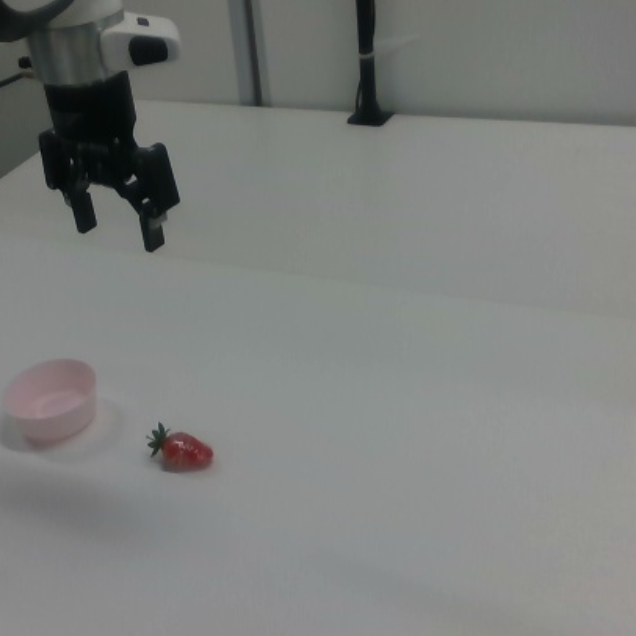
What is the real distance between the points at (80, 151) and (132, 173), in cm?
5.3
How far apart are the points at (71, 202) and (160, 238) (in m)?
0.11
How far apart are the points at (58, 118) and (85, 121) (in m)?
0.03
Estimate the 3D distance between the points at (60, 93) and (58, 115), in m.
0.02
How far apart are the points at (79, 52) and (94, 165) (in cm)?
11.2
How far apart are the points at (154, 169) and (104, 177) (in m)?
0.06
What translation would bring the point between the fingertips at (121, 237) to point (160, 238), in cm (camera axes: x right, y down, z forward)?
4.1, 0.5, -3.8
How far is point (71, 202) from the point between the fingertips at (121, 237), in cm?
6.0
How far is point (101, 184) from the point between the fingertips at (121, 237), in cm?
6.3
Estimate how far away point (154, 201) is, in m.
0.85
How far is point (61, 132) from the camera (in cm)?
84.1
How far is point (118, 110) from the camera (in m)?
0.83
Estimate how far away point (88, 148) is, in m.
0.87
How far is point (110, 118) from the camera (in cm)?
83.0
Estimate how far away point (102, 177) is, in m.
0.88
